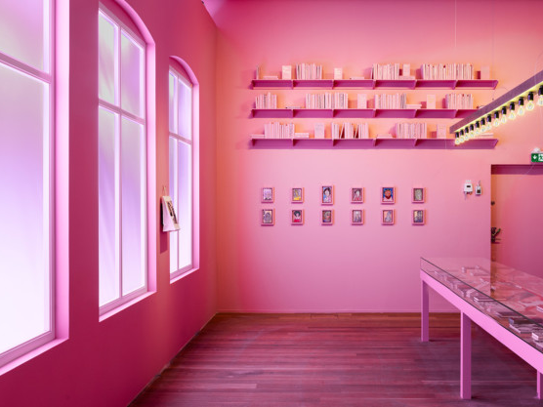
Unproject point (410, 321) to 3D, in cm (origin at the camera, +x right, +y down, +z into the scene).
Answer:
(208, 177, 581)

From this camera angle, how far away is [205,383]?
12.6ft

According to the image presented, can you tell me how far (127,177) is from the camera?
3741 millimetres

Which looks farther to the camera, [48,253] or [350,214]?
[350,214]

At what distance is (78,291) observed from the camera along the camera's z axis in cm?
266

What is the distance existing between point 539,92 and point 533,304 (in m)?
1.73

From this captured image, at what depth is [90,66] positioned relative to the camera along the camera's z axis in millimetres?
2812

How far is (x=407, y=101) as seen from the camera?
6295 mm

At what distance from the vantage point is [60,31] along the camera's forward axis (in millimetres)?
2593

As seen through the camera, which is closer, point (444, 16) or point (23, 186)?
point (23, 186)

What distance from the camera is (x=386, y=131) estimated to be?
631cm

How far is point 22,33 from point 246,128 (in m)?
4.12

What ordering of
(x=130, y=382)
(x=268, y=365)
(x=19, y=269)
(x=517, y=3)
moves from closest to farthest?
(x=19, y=269)
(x=130, y=382)
(x=268, y=365)
(x=517, y=3)

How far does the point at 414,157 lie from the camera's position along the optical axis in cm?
625

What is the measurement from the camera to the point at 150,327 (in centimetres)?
383

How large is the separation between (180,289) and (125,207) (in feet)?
4.47

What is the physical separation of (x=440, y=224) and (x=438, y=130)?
1.51 m

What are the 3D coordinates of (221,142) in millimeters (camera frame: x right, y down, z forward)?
(-822, -993, 6423)

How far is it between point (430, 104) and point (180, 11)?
3962 mm

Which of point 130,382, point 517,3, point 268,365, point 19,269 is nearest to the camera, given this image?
point 19,269

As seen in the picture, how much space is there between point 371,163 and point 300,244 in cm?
175

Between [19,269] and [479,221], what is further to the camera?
[479,221]

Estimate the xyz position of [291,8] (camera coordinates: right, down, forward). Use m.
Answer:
(0.33, -3.17, 6.35)
